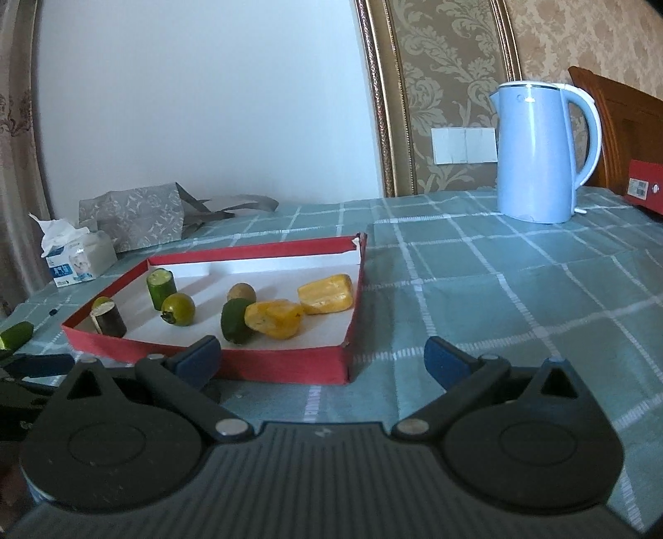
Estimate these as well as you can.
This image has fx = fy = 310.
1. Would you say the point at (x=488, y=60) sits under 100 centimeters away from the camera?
yes
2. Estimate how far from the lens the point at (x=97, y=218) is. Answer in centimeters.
54 centimeters
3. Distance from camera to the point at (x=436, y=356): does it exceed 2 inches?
yes
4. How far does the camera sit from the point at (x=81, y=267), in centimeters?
45 centimeters
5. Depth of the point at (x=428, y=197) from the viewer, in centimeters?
62 centimeters
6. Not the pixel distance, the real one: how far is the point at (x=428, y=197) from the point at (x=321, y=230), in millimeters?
266 millimeters
